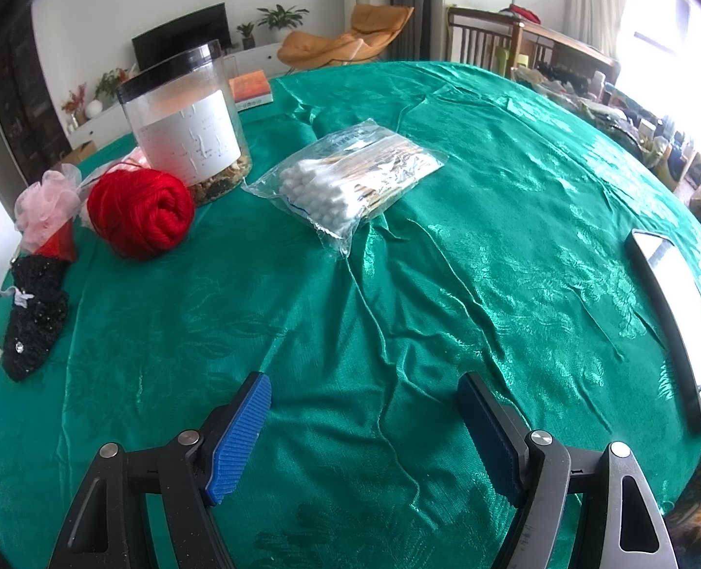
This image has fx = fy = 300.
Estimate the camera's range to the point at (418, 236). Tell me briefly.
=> 16.7 centimeters from the camera.
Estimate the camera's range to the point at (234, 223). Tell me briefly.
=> 18.9 centimeters from the camera.
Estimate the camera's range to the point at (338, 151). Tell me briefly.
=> 17.6 centimeters from the camera.
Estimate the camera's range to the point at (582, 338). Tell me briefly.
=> 12.1 centimeters from the camera.
